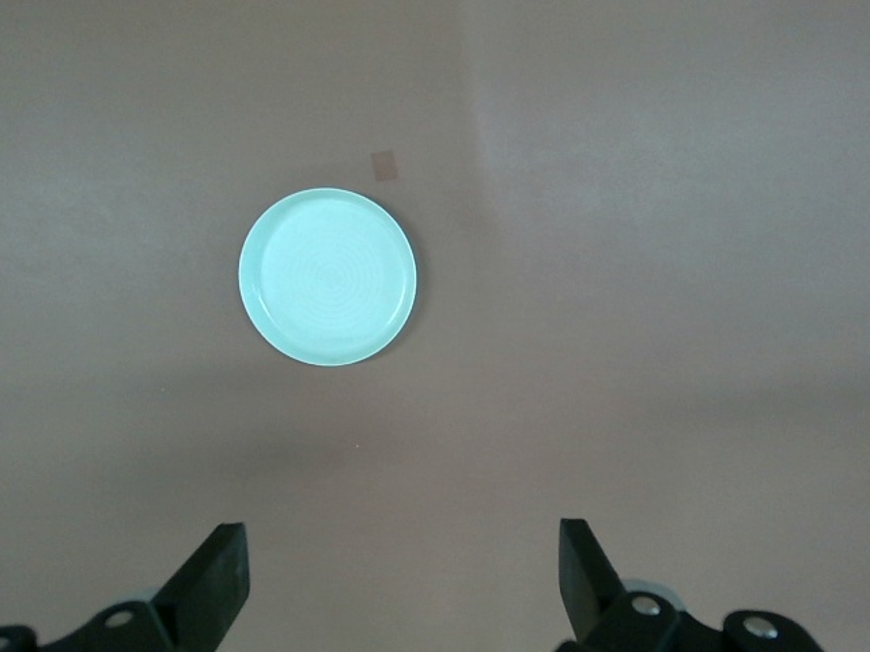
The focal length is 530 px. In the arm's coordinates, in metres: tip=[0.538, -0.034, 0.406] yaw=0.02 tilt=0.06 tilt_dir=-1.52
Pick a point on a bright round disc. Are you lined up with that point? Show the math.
Bright round disc: pixel (328, 270)
Spot straight below the gripper: (429, 332)
Offset right in the picture ≈ -0.106 m
Offset up in the picture ≈ 0.070 m
Picture right, in the arm's axes = (cos(yaw), sin(yaw)) = (cos(0.02), sin(0.02)) = (1.000, 0.020)
Picture up, in the arm's axes = (-sin(yaw), cos(yaw)) = (-0.020, 1.000)
Move = offset right × picture right + offset up × picture up = -0.106 × (1.000, 0.020) + 0.070 × (-0.020, 1.000) = (-0.107, 0.068) m
New position = tip + move = (0.538, -0.034) + (-0.107, 0.068) = (0.431, 0.034) m
Length of the move = √((-0.107)² + 0.068²) = 0.127 m
Lined up (within 0.02 m)? 0.127 ≥ 0.02, so no
